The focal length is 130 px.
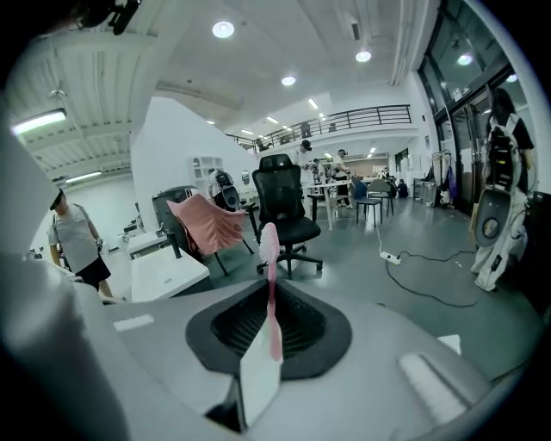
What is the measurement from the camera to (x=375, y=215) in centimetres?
233.2

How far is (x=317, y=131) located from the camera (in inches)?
201.17

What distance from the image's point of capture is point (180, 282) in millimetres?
512

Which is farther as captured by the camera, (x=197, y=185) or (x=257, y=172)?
(x=197, y=185)

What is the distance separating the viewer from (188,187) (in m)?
1.93

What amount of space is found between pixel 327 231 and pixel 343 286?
121.0 cm

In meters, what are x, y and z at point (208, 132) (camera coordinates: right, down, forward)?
(-1.857, -2.433, 3.188)

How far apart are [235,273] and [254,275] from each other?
22.0 cm

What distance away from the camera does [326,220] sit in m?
2.58

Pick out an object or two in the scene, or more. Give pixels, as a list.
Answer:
- pink toothbrush (269, 245)

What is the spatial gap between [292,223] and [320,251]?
61.7 cm

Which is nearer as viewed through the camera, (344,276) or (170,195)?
(344,276)

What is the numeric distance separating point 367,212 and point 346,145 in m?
3.82

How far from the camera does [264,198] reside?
136.0cm

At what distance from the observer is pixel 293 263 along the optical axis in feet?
4.44

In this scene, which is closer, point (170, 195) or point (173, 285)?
point (173, 285)

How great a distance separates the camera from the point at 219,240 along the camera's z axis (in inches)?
47.79

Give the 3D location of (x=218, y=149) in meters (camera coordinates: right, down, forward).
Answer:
(-1.632, -1.993, 3.500)
